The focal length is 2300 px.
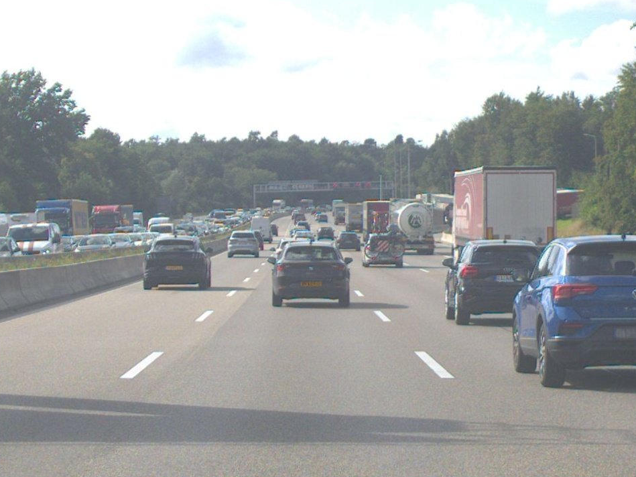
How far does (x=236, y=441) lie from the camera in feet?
56.6

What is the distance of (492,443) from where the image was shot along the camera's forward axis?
17046 mm

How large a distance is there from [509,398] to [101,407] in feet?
12.8

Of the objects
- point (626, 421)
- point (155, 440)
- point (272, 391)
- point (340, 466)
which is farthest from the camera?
point (272, 391)

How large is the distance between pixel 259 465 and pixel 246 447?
127 cm

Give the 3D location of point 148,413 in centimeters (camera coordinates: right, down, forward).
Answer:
(-147, 150, 1980)

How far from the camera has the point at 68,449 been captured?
657 inches

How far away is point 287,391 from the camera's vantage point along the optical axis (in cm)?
2294

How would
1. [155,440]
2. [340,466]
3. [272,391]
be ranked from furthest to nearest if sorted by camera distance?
[272,391] → [155,440] → [340,466]

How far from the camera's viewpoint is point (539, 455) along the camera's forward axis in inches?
637

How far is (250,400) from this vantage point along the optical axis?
2145cm

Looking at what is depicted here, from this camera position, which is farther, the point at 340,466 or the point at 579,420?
the point at 579,420

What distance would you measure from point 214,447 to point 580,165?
62.6 meters

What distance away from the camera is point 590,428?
60.3 ft

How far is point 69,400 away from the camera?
2164 cm

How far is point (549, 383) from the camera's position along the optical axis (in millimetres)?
24058

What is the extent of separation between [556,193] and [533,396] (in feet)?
187

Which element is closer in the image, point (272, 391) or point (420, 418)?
point (420, 418)

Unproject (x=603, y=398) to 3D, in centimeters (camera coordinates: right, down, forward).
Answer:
(270, 151, 2171)

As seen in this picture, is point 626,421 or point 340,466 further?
point 626,421

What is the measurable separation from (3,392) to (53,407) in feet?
7.46

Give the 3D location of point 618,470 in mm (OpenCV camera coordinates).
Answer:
(1975, 1517, 15093)

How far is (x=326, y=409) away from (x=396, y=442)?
127 inches
